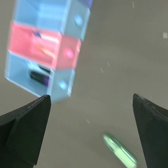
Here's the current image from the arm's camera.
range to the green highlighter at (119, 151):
31.0 cm
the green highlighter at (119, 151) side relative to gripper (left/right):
Right
